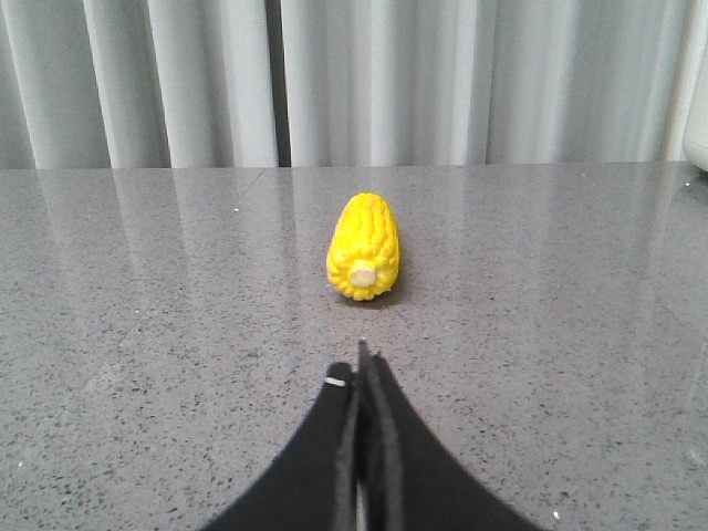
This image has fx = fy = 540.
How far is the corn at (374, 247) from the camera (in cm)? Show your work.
True size: about 5.0 cm
Endpoints: (329, 247), (401, 247)
Size in the image = 401 - 329 = 72 px
Depth = focal length * true size / size in the image = 540 * 5.0 / 72 = 37.5 cm
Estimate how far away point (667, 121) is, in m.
0.737
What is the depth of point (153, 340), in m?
0.335
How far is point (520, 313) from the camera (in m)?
0.355
